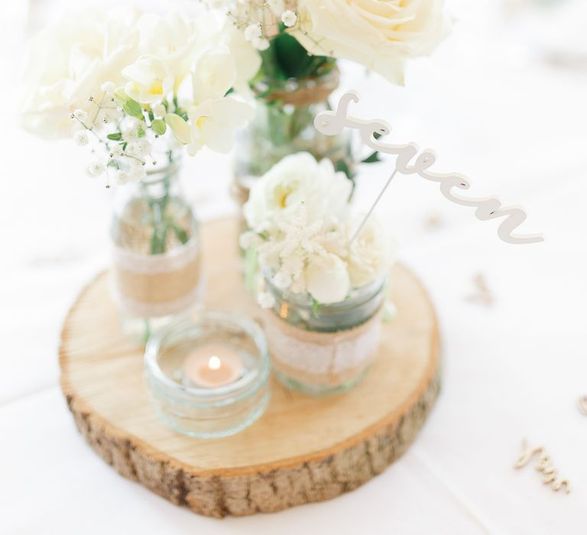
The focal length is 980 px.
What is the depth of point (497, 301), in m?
0.858
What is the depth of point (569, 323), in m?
0.831
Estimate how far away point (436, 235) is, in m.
0.945
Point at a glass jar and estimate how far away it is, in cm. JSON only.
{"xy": [154, 253], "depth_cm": 74.3}
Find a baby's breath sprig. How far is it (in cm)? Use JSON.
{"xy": [121, 133], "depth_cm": 61.7}
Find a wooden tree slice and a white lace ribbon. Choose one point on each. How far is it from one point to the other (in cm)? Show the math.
Wooden tree slice: pixel (289, 421), depth ~ 73.0 cm
White lace ribbon: pixel (322, 346), depth ~ 71.1 cm
Difference in the image plane ~ 6.2 cm
Depth difference = 73.0 - 71.1 = 1.9 cm
Straight-line distance = sqrt(difference in the image plane**2 + depth difference**2) = sqrt(6.2**2 + 1.9**2) = 6.5 cm
